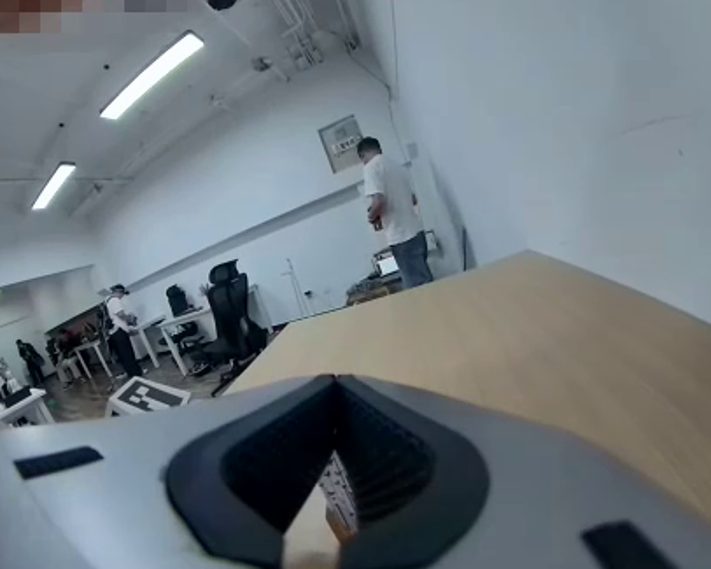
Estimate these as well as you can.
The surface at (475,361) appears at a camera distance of 0.48 meters.
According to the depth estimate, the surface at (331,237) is 3.08 meters from the camera.
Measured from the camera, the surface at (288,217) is 3.07 meters away.
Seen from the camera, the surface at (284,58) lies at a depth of 2.18 meters.
